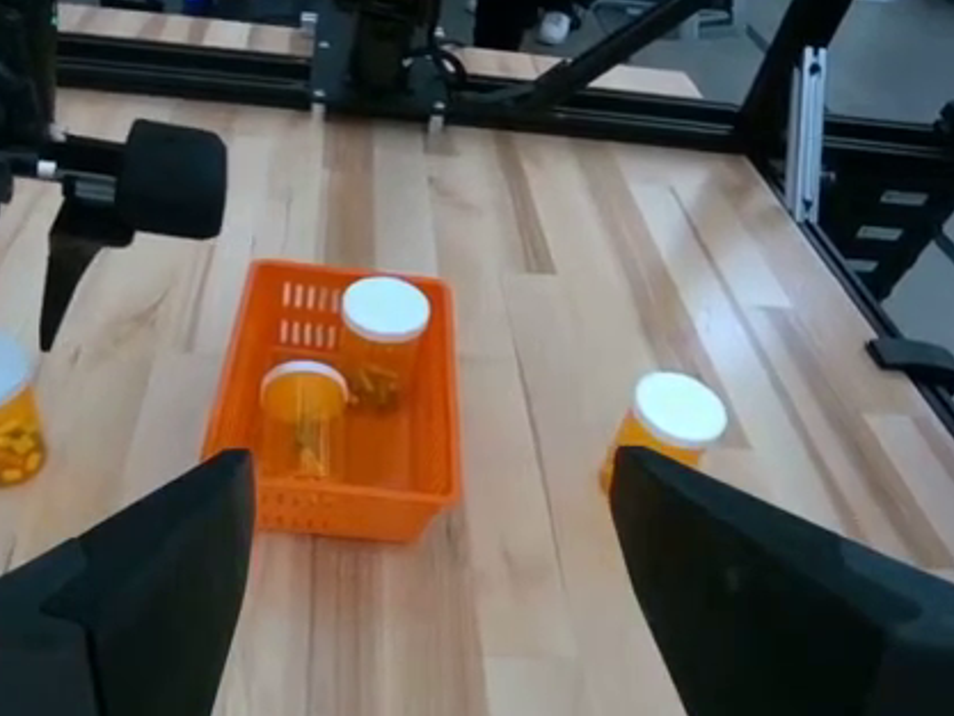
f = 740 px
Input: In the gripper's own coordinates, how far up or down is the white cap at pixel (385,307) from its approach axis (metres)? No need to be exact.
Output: The gripper's vertical error to the white cap at pixel (385,307), expressed in its own frame, is 0.05 metres down.
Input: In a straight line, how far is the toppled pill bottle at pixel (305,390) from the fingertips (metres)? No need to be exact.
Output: The fingertips are 0.27 metres from the toppled pill bottle at pixel (305,390).
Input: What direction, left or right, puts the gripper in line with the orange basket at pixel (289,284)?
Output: Looks like left.
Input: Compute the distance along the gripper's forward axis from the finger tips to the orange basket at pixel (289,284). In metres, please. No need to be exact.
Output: 0.31 metres or so.
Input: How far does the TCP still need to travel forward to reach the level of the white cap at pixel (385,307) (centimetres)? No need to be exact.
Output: 27 centimetres from the fingertips.
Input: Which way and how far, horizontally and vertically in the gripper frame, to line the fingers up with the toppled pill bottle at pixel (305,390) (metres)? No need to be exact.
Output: Aligning the claw with the toppled pill bottle at pixel (305,390) in the tool frame takes 0.05 metres to the left and 0.09 metres down.
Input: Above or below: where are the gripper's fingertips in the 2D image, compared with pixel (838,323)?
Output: The gripper's fingertips appear below pixel (838,323) in the 2D image.
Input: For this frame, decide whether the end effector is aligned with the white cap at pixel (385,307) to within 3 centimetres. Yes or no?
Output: No.
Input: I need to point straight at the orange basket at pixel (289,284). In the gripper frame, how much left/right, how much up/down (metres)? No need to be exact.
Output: The alignment correction needed for the orange basket at pixel (289,284) in the gripper frame is 0.06 metres to the left and 0.05 metres down.
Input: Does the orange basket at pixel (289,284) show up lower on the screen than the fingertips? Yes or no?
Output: No.
